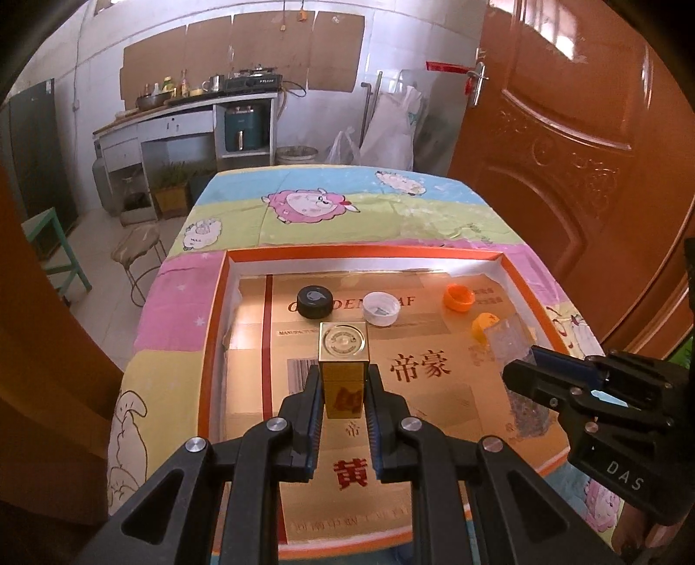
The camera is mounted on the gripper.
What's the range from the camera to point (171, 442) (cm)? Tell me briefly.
Estimated at 13.2 centimeters.

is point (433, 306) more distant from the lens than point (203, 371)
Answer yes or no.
yes

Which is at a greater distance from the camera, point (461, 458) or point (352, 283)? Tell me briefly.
Point (352, 283) is farther.

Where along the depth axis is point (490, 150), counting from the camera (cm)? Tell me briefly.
Depth: 67.9 centimeters.

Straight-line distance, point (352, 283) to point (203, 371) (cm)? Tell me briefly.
~15.2 centimeters

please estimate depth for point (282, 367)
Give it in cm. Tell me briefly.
Looks like 18.1 centimeters.

